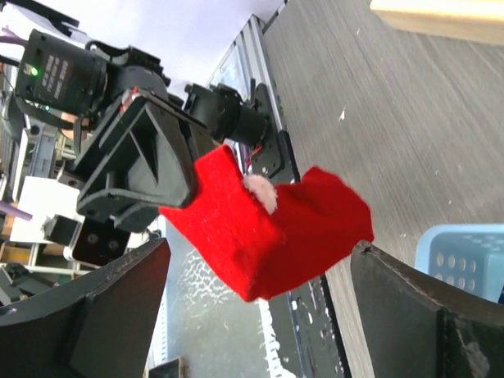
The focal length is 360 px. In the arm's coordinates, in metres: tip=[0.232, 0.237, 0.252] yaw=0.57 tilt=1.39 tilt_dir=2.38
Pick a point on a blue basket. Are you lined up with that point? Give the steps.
Blue basket: pixel (465, 252)
Where the gripper would land, going straight down: (488, 294)
Offset right in the image: about 0.005 m (measured in the arm's xy plane; from this camera angle, the point appears left of the landing spot)
Offset up in the image: about 0.028 m
Image right, in the arm's axes = (cos(yaw), sin(yaw)) = (cos(0.57), sin(0.57)) = (0.842, 0.540)
Image up, in the arm's axes = (-sin(yaw), cos(yaw)) = (-0.540, 0.842)
Move = offset right * image right + offset up * image up = 0.005 * (0.842, 0.540) + 0.028 * (-0.540, 0.842) = (-0.011, 0.026) m
New position = tip + move = (0.232, 0.237) + (-0.011, 0.026) = (0.221, 0.263) m
Length of the move = sqrt((-0.011)^2 + 0.026^2) = 0.028 m
Lined up (within 0.02 m)? 0.028 >= 0.02, so no
